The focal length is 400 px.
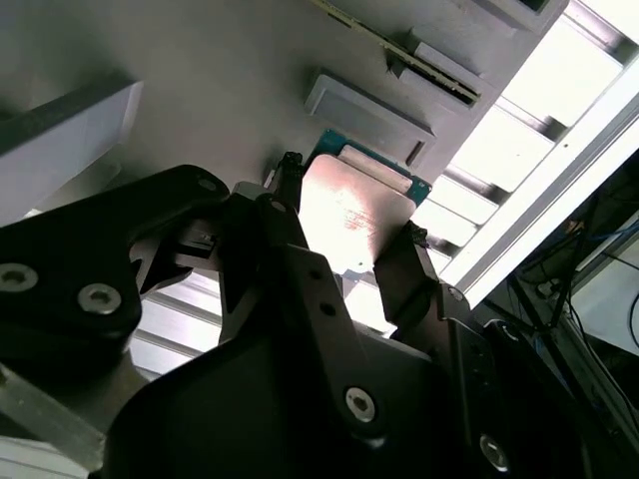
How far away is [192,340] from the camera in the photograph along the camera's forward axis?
27.6 centimetres

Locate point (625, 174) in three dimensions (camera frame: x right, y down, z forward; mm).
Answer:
(847, -175, 1077)

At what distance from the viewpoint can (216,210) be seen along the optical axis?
0.350 feet

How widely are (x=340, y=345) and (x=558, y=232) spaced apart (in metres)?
1.30

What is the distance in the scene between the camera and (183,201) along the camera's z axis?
0.10 meters

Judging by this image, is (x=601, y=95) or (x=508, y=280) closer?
(x=601, y=95)

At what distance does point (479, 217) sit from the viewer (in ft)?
0.71

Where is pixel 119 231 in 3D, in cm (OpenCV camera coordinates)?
(-4.0, -0.1, 7.9)

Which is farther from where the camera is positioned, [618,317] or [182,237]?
[618,317]

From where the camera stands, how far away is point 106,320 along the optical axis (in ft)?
0.20

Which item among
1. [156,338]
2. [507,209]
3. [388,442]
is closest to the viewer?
[388,442]

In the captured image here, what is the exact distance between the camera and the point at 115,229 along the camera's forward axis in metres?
0.08

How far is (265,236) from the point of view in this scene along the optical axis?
9.7cm

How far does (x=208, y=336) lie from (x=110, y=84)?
0.563 ft

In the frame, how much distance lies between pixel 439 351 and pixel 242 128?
0.445 ft

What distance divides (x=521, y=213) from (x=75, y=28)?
9.02 inches

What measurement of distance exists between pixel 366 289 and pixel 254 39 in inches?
6.01

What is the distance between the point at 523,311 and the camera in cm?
107.3

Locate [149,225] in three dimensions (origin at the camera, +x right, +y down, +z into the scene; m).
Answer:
(-0.036, -0.003, 0.086)

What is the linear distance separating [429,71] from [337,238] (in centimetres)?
7.0

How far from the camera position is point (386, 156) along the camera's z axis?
0.577ft

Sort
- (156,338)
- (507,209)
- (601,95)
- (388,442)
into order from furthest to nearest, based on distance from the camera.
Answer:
(156,338) > (507,209) > (601,95) > (388,442)

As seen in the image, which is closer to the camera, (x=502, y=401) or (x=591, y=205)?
(x=502, y=401)
